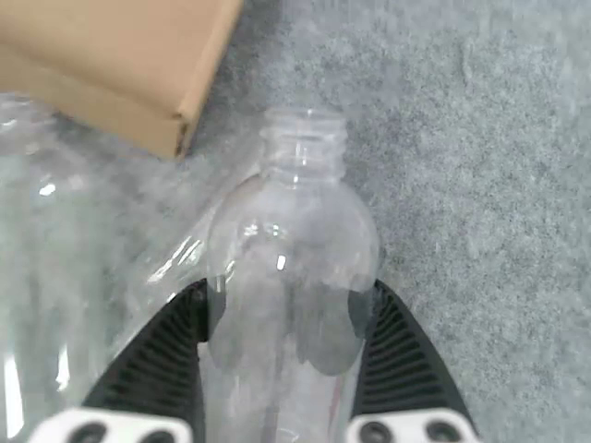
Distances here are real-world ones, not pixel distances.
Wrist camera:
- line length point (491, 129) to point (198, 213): 176 mm.
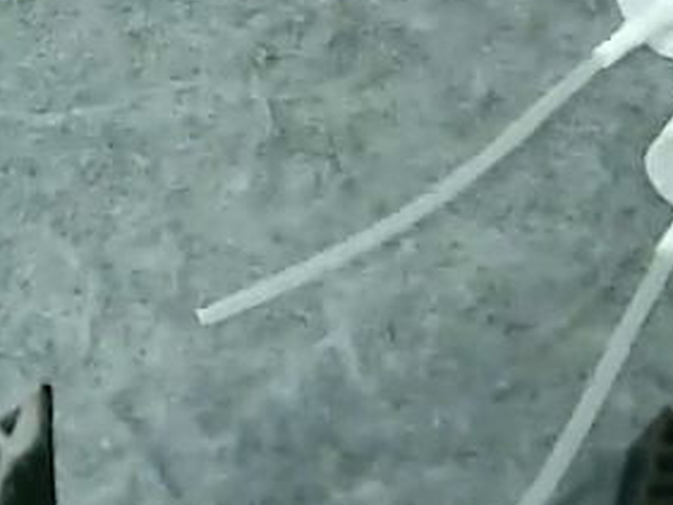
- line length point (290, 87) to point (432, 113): 25 mm.
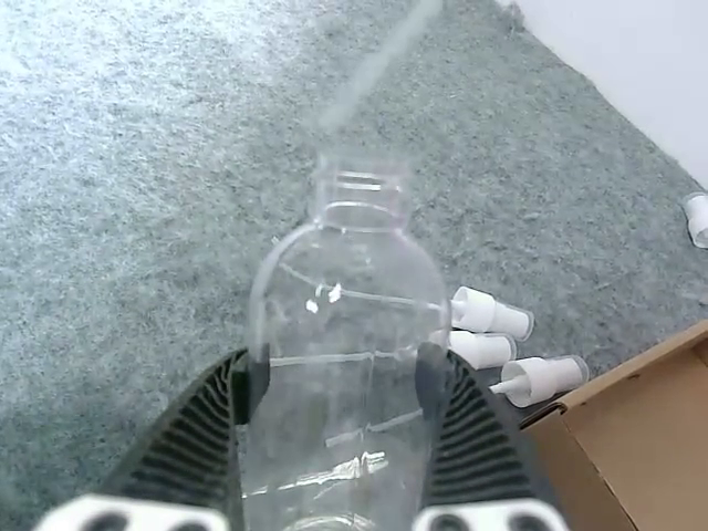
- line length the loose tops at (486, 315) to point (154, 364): 166 mm.
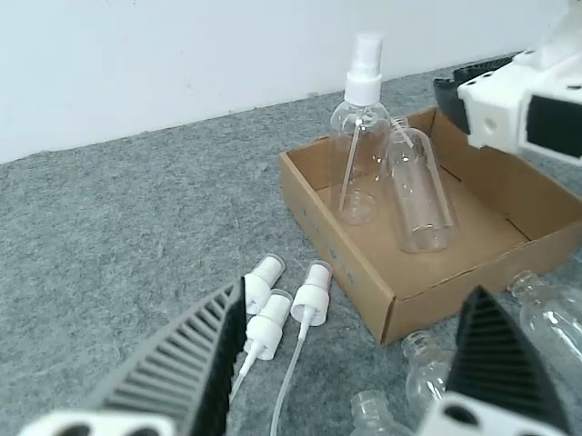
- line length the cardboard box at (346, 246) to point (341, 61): 393 mm.
